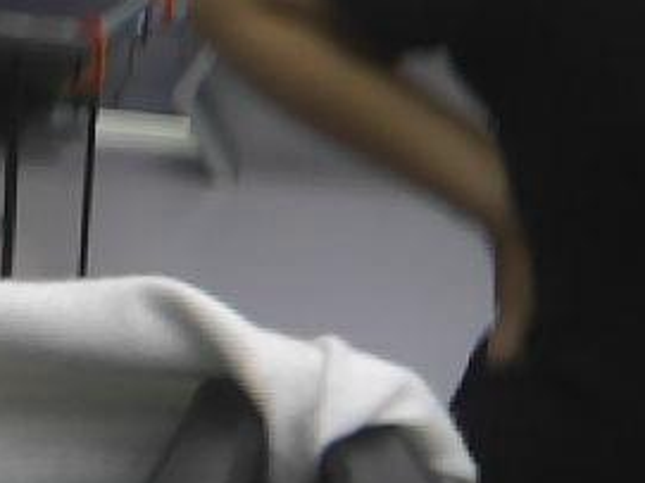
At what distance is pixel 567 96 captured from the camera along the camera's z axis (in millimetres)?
667

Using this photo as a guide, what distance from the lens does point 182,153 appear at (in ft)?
17.008

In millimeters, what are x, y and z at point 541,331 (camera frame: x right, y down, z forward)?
(132, 54, 724)

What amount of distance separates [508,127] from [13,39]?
168.5cm

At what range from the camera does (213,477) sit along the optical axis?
0.317 ft

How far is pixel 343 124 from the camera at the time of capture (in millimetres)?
744

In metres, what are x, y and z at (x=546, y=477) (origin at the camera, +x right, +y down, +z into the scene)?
(0.130, 0.137, 0.709)

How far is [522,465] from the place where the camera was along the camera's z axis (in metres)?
0.724

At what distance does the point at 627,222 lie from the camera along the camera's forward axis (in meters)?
0.663

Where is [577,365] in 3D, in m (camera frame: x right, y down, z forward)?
(0.146, 0.071, 0.694)

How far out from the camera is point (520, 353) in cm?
74.1

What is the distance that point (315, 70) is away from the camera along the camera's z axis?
73.5cm

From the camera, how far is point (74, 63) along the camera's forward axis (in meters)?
2.297
